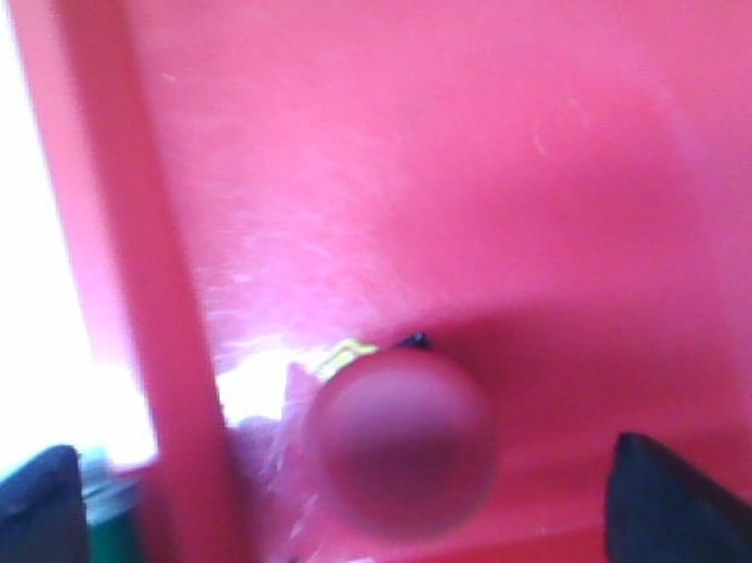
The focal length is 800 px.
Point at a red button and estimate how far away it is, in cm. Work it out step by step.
Position in the image: (403, 445)
Edge pixels: (324, 385), (479, 508)
Size in pixels = √((479 − 324)² + (508 − 385)²) = 198 px
Real size ≈ 3.8 cm
Distance = focal length × real size ÷ size in pixels = 800 × 3.8 ÷ 198 = 15.4 cm
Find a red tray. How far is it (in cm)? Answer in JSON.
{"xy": [480, 121], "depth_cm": 22.8}
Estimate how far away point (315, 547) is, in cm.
23.0
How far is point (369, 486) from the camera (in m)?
0.155
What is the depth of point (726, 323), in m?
0.223
